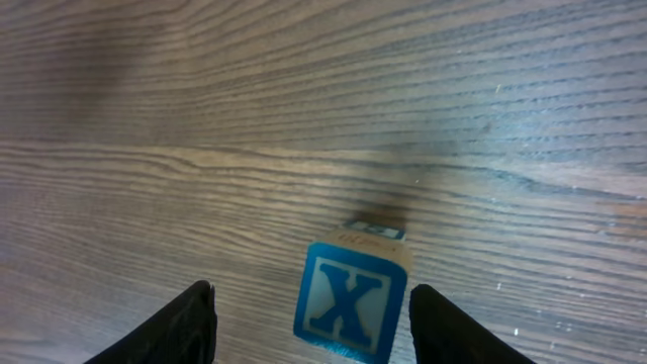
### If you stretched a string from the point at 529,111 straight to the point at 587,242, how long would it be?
Best guess: 6.6cm.

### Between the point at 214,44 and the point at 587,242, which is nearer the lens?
The point at 587,242 is nearer.

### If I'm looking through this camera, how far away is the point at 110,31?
Roughly 24.9cm from the viewpoint.

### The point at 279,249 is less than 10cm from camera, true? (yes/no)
no

